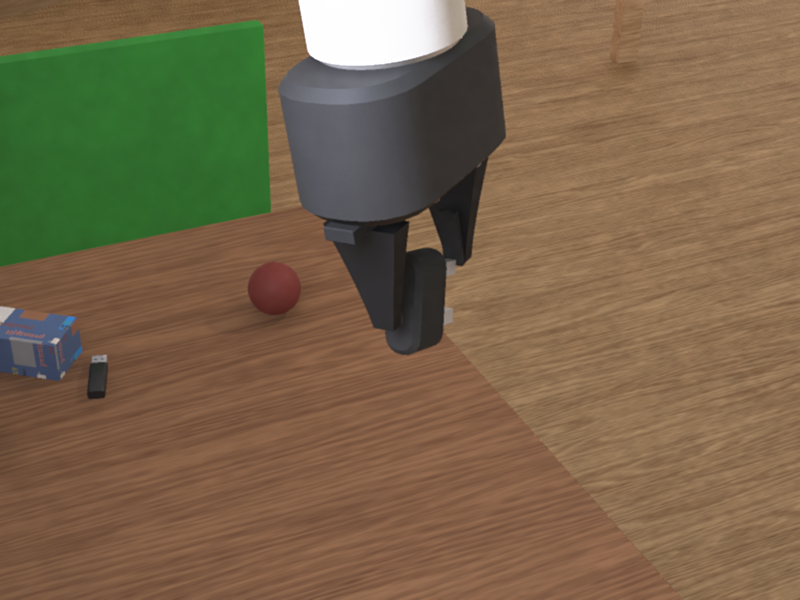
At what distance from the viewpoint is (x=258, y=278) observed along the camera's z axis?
1.103 meters

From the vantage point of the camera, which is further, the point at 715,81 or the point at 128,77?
the point at 715,81

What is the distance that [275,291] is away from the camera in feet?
3.604

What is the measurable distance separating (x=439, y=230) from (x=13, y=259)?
3.138 feet

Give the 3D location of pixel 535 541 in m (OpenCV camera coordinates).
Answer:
(0.094, 0.167, 0.890)

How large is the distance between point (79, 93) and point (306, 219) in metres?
0.291

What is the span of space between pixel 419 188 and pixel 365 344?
2.025 ft

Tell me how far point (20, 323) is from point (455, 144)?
0.646 meters

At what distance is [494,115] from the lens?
1.703 ft

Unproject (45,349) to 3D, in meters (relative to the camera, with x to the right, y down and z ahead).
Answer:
(-0.282, 0.039, 1.024)

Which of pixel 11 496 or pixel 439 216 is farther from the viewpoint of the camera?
pixel 11 496

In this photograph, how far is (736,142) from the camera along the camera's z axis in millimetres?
3676

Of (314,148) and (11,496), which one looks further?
(11,496)

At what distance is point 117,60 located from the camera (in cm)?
135.5

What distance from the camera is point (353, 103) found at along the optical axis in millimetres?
459

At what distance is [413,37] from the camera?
0.468m

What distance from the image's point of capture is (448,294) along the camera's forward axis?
2.955 metres
